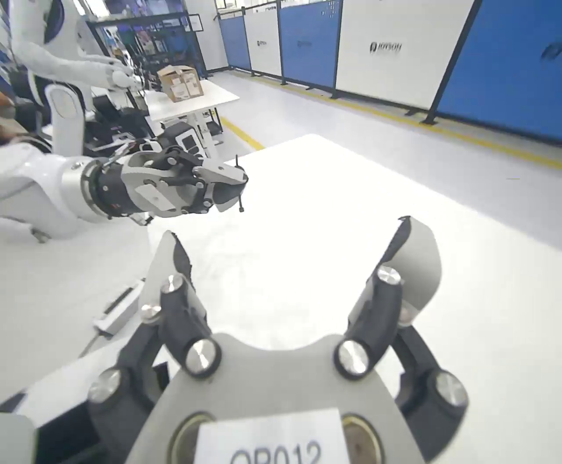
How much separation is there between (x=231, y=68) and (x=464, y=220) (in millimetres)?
5757

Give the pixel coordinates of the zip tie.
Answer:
(241, 203)

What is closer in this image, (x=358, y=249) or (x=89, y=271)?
(x=358, y=249)

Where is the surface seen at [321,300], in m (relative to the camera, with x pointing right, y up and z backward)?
(0.058, -0.117, -0.297)

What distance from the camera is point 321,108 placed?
2442 mm

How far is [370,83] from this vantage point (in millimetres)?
2256

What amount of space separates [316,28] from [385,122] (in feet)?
5.297

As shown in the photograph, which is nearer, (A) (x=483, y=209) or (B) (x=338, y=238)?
(B) (x=338, y=238)

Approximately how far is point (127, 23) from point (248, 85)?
2171 millimetres

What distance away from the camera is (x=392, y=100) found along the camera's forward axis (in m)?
2.170

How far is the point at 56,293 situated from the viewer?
1157 mm

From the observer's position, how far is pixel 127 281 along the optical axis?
1158mm

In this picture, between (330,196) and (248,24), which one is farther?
(248,24)

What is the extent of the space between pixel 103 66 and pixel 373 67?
2406 mm

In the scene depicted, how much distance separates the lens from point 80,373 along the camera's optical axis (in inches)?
21.59

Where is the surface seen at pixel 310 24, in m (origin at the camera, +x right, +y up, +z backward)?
(0.344, 2.534, -2.521)

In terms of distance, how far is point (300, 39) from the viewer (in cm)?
275.6

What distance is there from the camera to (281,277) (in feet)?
1.075
